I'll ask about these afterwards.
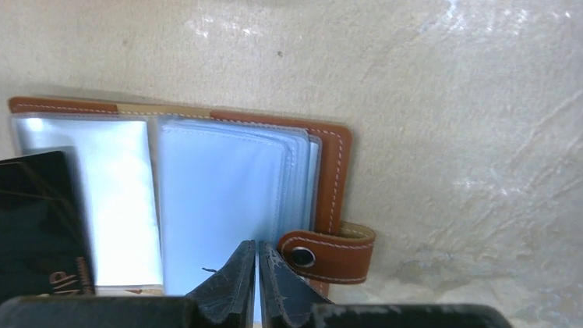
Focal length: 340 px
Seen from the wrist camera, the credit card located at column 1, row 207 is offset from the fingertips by 106 mm to the left.
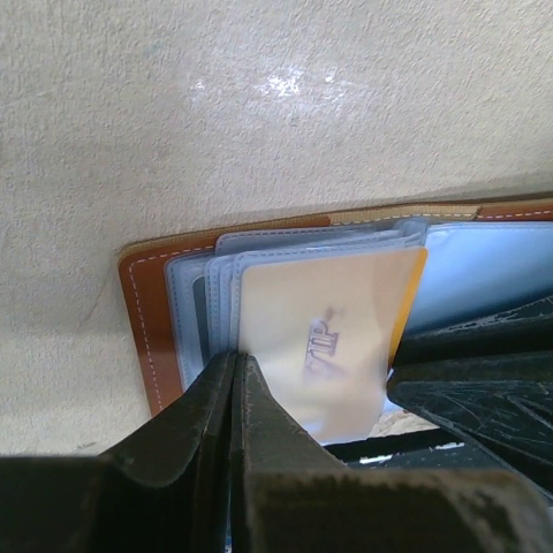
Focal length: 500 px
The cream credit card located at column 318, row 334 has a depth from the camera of 150 mm.
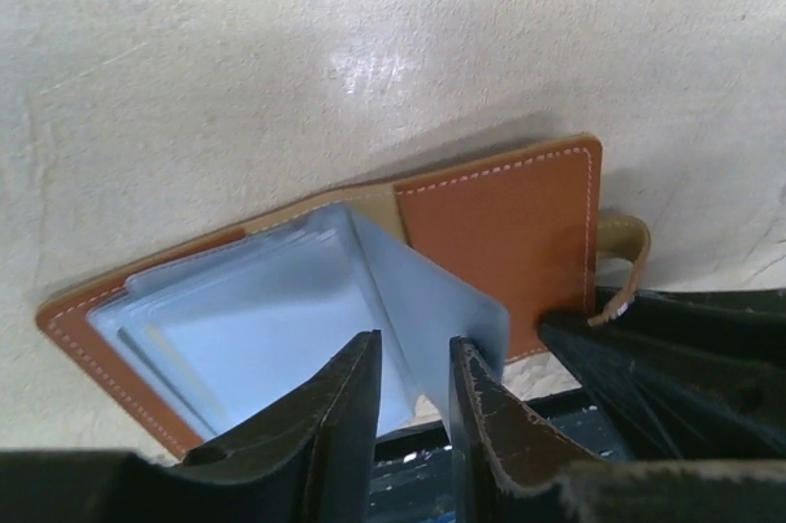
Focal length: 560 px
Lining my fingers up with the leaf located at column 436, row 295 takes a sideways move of 6 mm to the right.
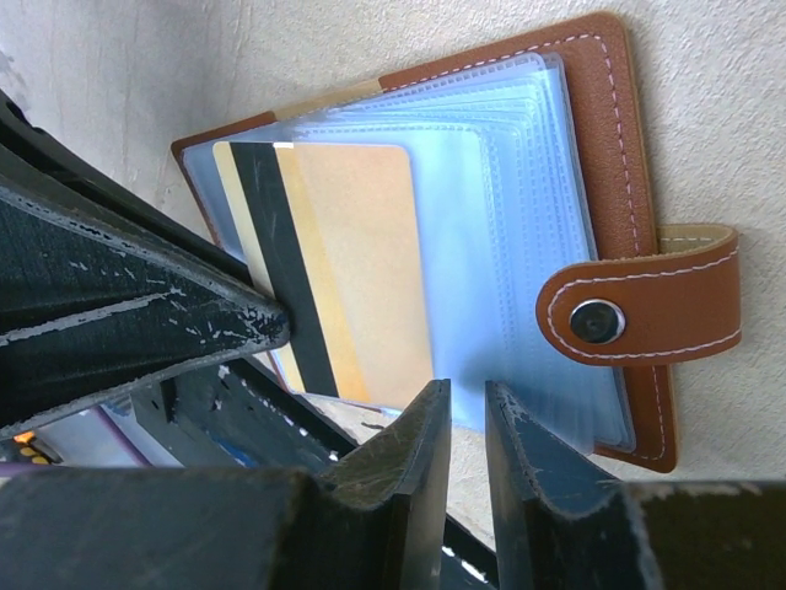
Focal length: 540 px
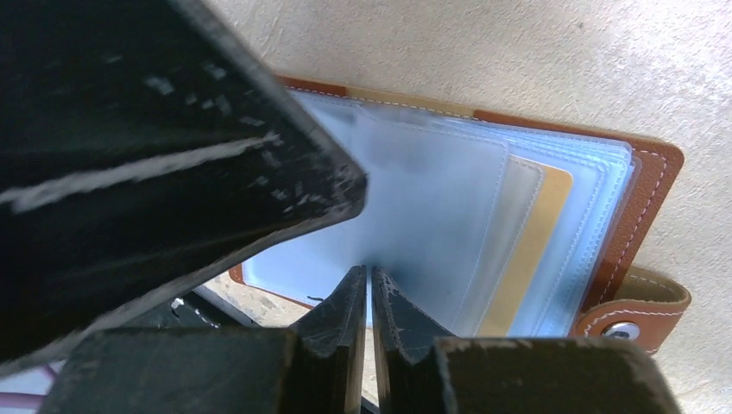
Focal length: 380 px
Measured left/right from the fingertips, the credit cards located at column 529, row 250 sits 55 mm to the right.
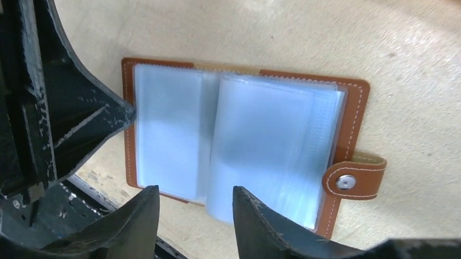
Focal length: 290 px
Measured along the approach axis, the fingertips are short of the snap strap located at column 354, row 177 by 15 mm.
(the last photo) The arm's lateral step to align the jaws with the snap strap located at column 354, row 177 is 90 mm to the right.
